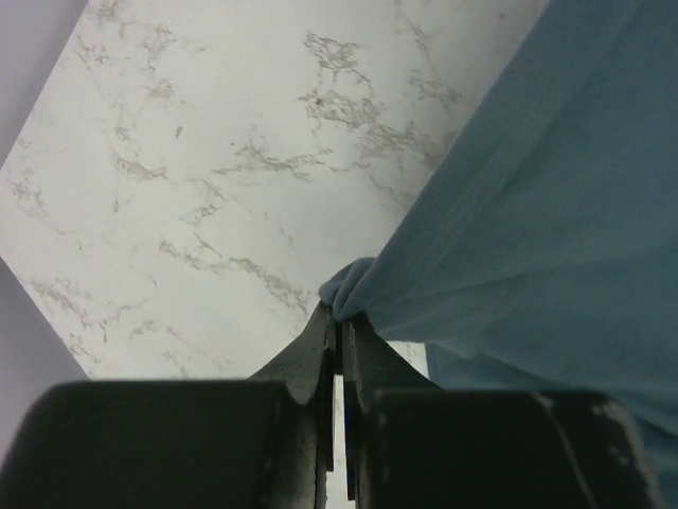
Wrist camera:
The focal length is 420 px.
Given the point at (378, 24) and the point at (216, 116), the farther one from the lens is the point at (216, 116).
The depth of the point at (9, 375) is 46.9 centimetres.
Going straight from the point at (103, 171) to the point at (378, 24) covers 31.4 centimetres.
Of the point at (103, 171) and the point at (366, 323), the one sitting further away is the point at (103, 171).
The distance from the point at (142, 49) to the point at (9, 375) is 39.2 centimetres.
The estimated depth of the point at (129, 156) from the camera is 41.5 centimetres.
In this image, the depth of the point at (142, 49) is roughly 39.6 centimetres.
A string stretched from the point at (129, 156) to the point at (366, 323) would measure 39.3 centimetres.
